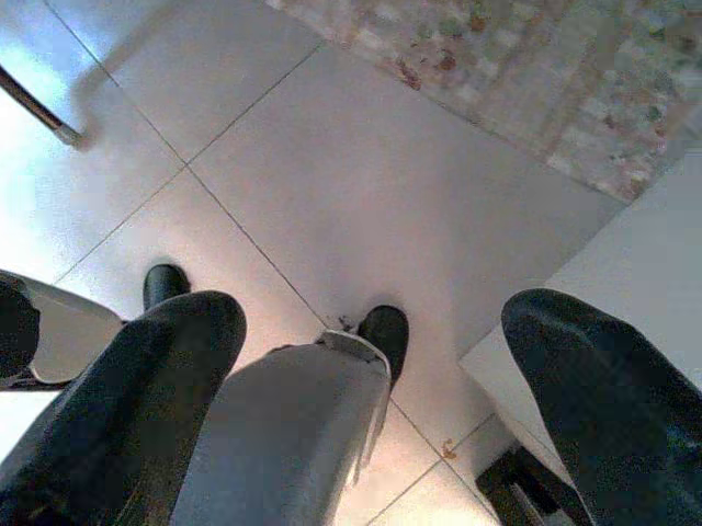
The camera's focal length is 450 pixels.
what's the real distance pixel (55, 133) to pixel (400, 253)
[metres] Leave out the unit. 0.552
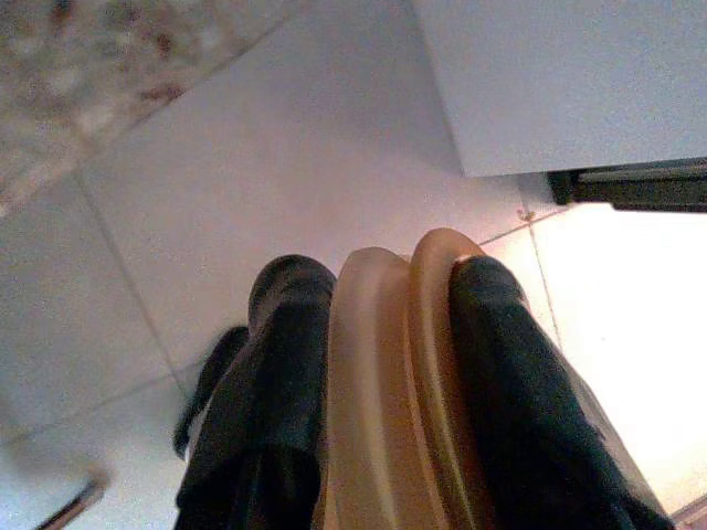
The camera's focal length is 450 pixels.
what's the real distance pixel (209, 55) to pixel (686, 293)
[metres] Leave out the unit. 0.890
